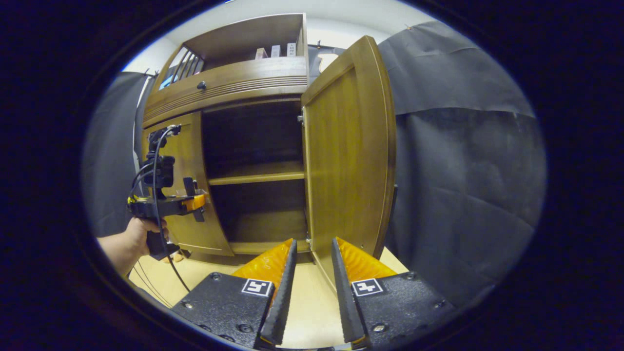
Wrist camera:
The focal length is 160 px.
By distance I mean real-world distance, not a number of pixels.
How far does the point at x=426, y=232 sit from the point at x=371, y=142?

About 33.8 inches

Tell me how far into the scene the point at x=324, y=248 sits, measured from the camera.

About 12.8 inches

Need the farther of the point at x=316, y=226 and the point at x=255, y=218 from the camera.

The point at x=255, y=218

Let me know the depth of the point at x=371, y=142.

About 4.9 inches

How far off is the point at x=255, y=218 from the point at x=406, y=256?

About 39.4 inches

Give the depth of the point at x=406, y=256 relative to the camera.

About 31.5 inches

Out of the point at x=348, y=173 and the point at x=426, y=232, which one is the farther away?

The point at x=426, y=232

